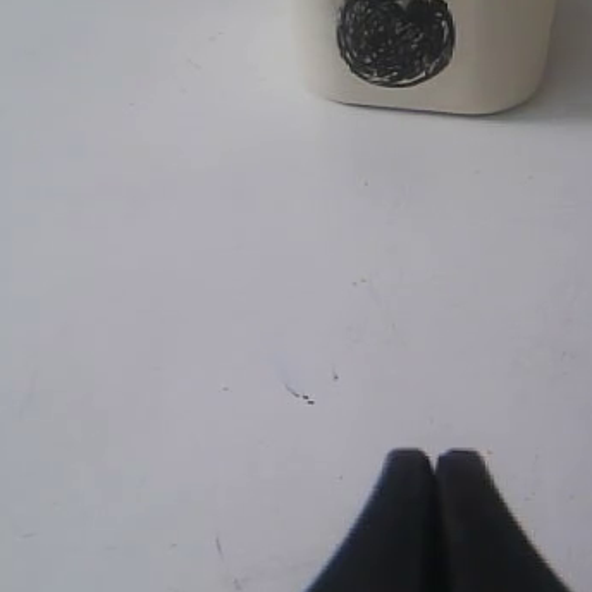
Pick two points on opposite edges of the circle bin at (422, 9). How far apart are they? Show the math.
True size ≈ 14.7 cm
Edge pixels: (291, 12), (553, 12)
Size in the image = 553 - 291 = 262 px
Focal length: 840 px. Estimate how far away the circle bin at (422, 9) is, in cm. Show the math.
Depth = focal length × true size / size in the image = 840 × 14.7 / 262 = 47.1 cm
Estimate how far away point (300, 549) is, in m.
0.27
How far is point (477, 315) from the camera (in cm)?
36.8
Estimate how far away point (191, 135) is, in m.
0.49
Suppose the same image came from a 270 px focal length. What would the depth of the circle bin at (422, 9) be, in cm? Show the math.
Depth = focal length × true size / size in the image = 270 × 14.7 / 262 = 15.1 cm
